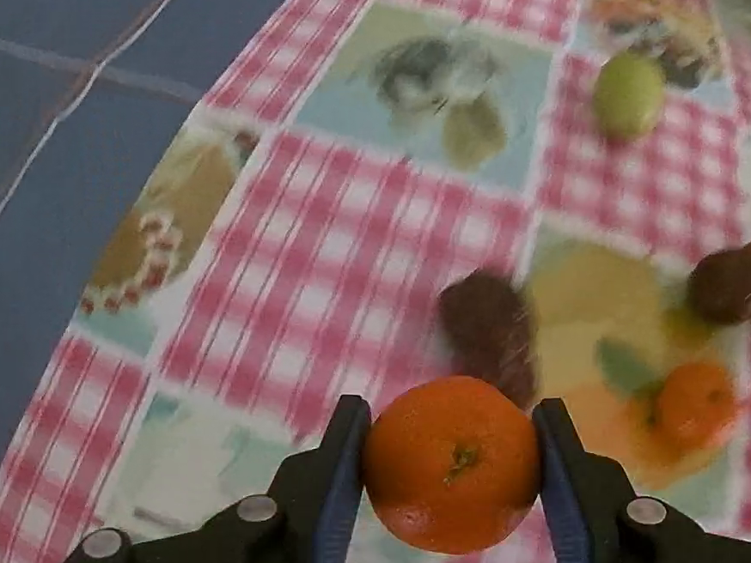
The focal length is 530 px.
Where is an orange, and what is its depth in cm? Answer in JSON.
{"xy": [452, 459], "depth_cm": 9.2}
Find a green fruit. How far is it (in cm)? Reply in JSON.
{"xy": [629, 91], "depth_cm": 24.1}
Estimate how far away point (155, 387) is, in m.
0.170
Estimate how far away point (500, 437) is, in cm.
9.6
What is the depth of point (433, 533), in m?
0.093
